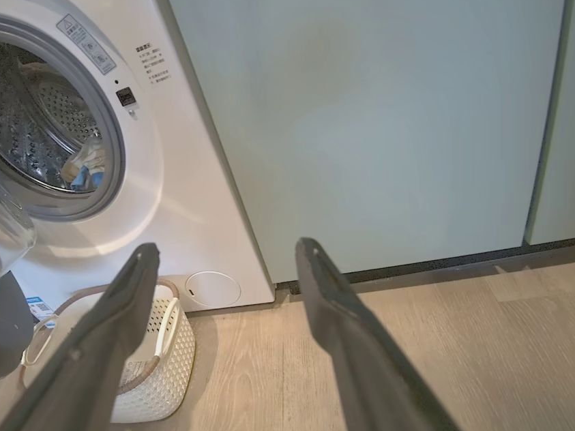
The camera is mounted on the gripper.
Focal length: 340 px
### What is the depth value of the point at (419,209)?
54.6 cm

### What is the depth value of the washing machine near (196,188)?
49.9 cm

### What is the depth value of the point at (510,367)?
53.6 cm

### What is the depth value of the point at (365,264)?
61.7 cm

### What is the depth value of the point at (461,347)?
57.3 cm

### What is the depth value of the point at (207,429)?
52.0 cm

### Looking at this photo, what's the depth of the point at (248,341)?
64.3 cm

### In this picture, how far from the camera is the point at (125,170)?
49.5 cm

